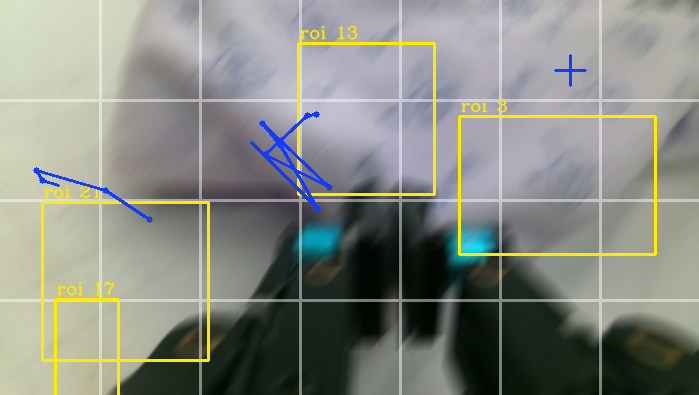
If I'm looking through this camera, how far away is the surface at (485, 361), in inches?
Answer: Roughly 3 in.
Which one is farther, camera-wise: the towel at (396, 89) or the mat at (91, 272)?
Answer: I'd go with the towel.
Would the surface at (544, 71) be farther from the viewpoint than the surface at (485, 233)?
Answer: yep
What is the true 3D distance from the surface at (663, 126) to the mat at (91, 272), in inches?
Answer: It comes to 10 in.
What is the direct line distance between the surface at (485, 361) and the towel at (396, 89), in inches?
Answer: Approximately 5 in.
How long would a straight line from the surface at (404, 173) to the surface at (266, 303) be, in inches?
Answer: My estimate is 3 in.
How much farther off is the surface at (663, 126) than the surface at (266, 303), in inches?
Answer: Around 4 in, I think.
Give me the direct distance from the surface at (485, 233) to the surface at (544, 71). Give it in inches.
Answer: Close to 5 in.
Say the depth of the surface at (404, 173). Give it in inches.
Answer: Close to 5 in.
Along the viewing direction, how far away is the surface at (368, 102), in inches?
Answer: About 6 in.
